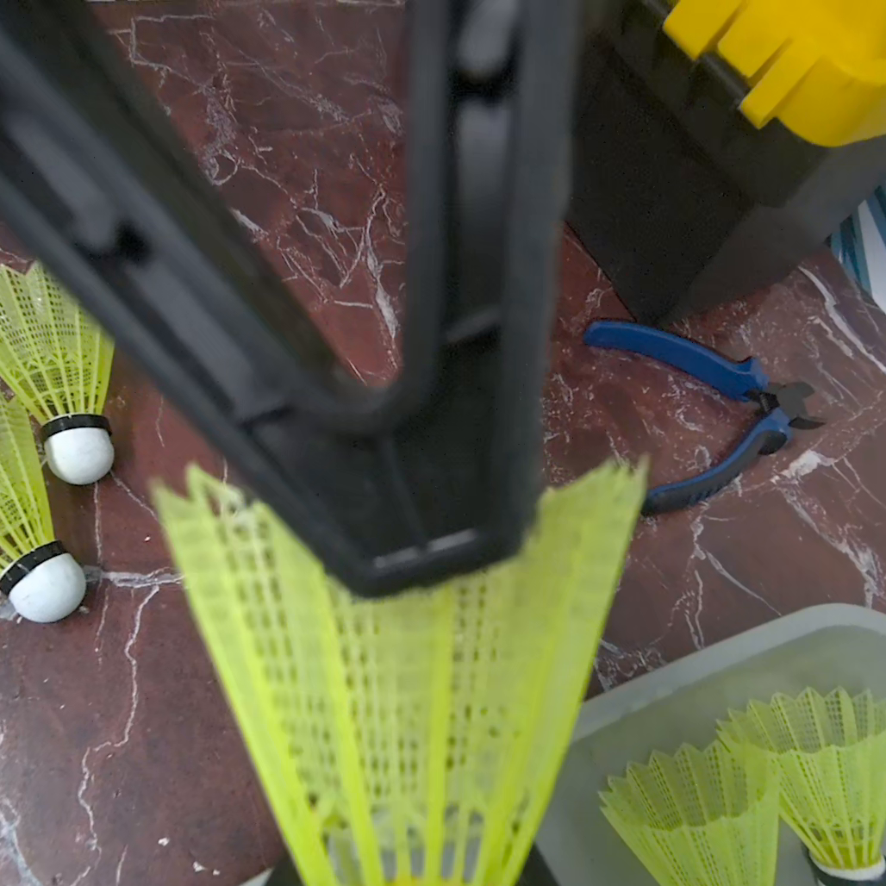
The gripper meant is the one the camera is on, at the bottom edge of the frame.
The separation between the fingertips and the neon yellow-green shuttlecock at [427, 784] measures 3.8 centimeters.
